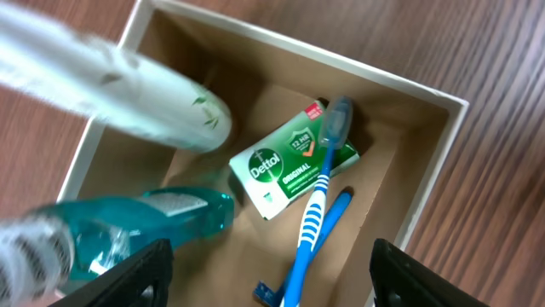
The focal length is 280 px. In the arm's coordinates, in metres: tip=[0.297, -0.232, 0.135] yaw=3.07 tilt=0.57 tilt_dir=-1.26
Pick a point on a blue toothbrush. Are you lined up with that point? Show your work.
Blue toothbrush: at (337, 120)
Going straight down, the gripper lands at: (310, 206)
Offset right in the picture ~ 0.022 m
Offset up in the picture ~ 0.066 m
Picture right, in the arm's axes = (cos(yaw), sin(yaw)) = (cos(3.07), sin(3.07)) = (-0.997, 0.072)
Picture up, in the arm's axes = (-sin(yaw), cos(yaw)) = (-0.072, -0.997)
Move = offset right * picture right + offset up * picture up = 0.022 * (-0.997, 0.072) + 0.066 * (-0.072, -0.997) = (-0.027, -0.064) m
Goal = tip + move = (0.297, -0.232) + (-0.027, -0.064) = (0.270, -0.296) m
Distance to move = sqrt((-0.027)**2 + (-0.064)**2) = 0.069 m
Lined up (within 0.02 m)? 0.069 >= 0.02, so no
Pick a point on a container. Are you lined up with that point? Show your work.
Container: at (266, 95)
Going straight down, the gripper lands at: (310, 206)
Offset right in the picture ~ -0.040 m
Offset up in the picture ~ 0.097 m
Picture right, in the arm's axes = (cos(yaw), sin(yaw)) = (cos(3.07), sin(3.07)) = (-0.997, 0.072)
Picture up, in the arm's axes = (-sin(yaw), cos(yaw)) = (-0.072, -0.997)
Move = offset right * picture right + offset up * picture up = -0.040 * (-0.997, 0.072) + 0.097 * (-0.072, -0.997) = (0.033, -0.100) m
Goal = tip + move = (0.297, -0.232) + (0.033, -0.100) = (0.330, -0.332) m
Distance to move = sqrt(0.033**2 + (-0.100)**2) = 0.105 m
Lined up (within 0.02 m)? 0.105 >= 0.02, so no
